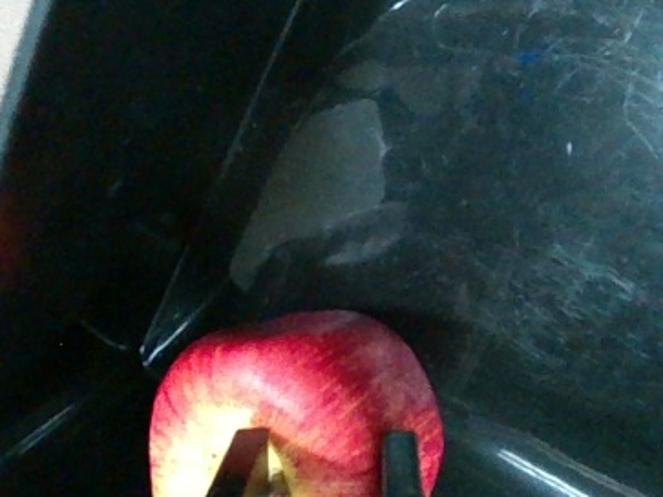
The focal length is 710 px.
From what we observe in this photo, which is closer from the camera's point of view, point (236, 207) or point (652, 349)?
point (652, 349)

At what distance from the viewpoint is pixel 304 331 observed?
17.4 centimetres

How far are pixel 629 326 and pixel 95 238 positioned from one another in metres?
0.15

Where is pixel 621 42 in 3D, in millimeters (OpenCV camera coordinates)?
(76, -54, 180)

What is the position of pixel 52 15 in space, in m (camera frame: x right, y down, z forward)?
(-0.045, -0.038, 0.116)

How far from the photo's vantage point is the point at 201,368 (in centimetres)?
16.9

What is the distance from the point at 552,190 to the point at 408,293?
0.175 ft

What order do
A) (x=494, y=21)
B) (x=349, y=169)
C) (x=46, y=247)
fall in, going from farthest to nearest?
1. (x=349, y=169)
2. (x=494, y=21)
3. (x=46, y=247)

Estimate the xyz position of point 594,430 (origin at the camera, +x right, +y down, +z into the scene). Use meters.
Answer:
(0.081, 0.056, 0.214)

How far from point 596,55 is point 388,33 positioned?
0.06m

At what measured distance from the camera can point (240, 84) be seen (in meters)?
0.20

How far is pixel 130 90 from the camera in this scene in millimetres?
151

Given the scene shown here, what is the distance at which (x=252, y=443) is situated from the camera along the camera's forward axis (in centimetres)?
15.7

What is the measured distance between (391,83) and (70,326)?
110 mm

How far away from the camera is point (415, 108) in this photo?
0.20 meters

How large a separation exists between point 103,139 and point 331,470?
0.284 feet

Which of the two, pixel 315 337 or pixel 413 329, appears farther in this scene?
pixel 413 329

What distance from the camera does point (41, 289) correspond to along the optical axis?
6.49 inches

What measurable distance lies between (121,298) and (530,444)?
0.439ft

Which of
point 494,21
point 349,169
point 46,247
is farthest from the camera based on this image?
point 349,169

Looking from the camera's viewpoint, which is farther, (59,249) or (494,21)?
(494,21)

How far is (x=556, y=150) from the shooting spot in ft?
0.63

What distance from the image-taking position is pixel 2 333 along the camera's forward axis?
0.16 metres
